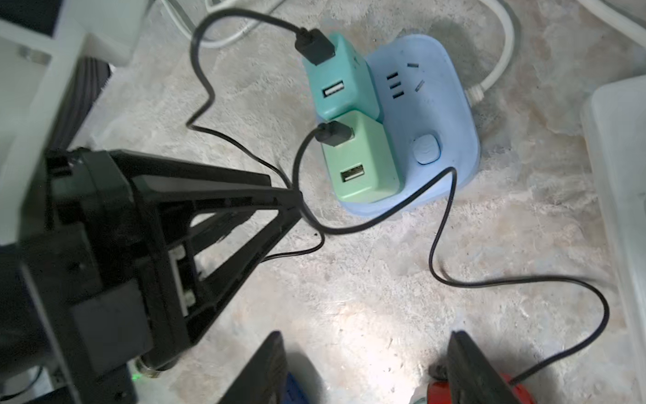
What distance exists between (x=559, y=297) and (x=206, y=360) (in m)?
0.284

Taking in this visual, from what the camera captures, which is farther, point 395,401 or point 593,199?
point 395,401

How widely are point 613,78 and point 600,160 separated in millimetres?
55

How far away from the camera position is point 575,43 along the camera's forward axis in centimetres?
16.1

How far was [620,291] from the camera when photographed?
0.146 metres

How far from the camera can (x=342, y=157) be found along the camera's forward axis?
0.153 metres

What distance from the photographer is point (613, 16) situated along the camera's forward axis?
147 millimetres

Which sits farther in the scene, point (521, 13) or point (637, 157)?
point (521, 13)

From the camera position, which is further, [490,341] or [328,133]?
[490,341]

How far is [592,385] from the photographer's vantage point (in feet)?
0.523

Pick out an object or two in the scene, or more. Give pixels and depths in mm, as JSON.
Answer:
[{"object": "light green adapter", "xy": [361, 167], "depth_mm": 150}, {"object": "pale blue hub", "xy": [431, 100], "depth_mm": 175}, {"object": "teal adapter", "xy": [341, 81], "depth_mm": 154}]

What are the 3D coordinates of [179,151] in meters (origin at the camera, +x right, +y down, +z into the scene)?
(-0.143, -0.049, 0.331)

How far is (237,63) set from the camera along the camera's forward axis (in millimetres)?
286

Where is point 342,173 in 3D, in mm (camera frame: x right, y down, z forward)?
(11, -14, 154)

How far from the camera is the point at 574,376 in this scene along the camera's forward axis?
0.163 m

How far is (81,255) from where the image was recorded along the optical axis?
0.322 ft

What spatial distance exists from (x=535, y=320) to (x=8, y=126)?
24.4 centimetres
